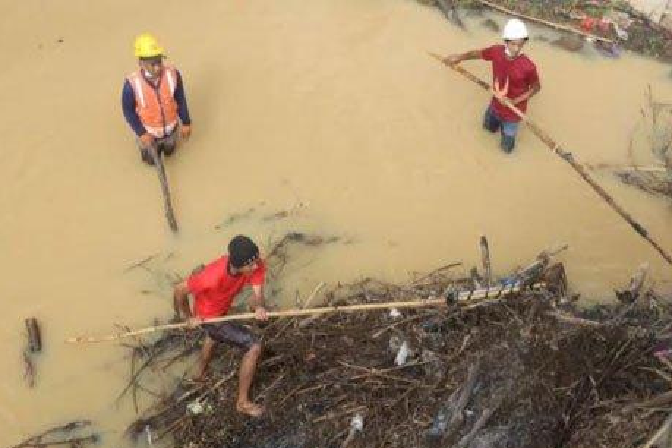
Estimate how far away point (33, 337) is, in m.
5.508
